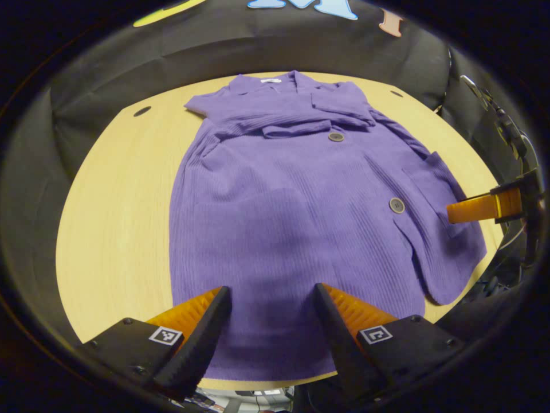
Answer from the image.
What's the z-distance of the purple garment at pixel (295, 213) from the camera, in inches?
6.7 in, roughly.

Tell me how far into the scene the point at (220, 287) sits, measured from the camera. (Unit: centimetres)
Roughly 13.1 cm from the viewpoint.

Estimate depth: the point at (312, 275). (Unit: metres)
Roughly 0.142 m from the viewpoint.

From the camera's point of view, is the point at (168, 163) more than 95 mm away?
yes

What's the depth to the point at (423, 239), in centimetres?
It's about 15.7 cm away.

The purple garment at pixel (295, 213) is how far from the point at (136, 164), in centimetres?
About 27.7 cm apart.

